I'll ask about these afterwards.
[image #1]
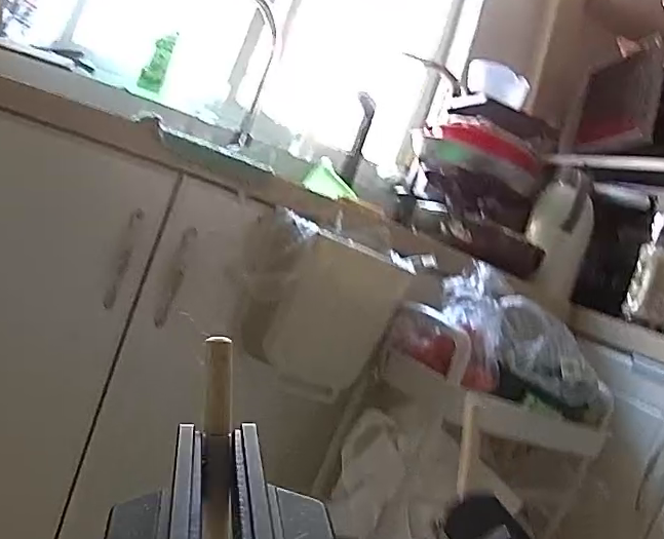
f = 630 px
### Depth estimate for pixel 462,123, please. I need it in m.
1.30

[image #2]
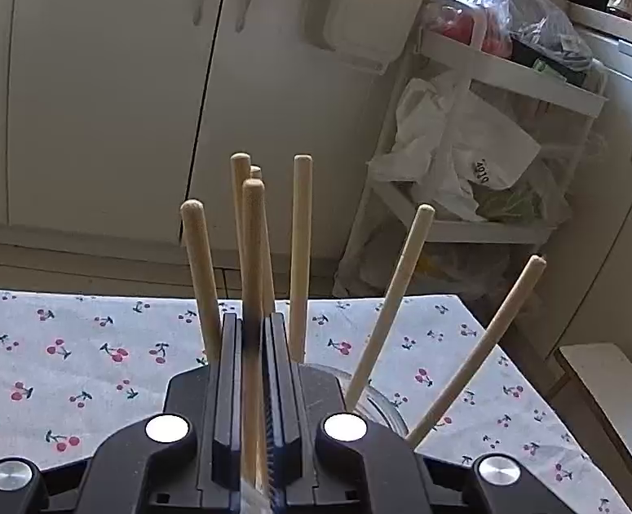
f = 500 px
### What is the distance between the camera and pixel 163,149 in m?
0.91

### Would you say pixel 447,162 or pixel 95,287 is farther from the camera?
pixel 95,287

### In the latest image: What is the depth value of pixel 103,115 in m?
0.84

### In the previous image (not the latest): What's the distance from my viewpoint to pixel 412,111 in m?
1.65

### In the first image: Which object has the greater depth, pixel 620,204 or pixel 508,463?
pixel 620,204

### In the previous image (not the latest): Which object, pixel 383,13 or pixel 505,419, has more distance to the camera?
pixel 383,13

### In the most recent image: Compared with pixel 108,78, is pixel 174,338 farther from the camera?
no

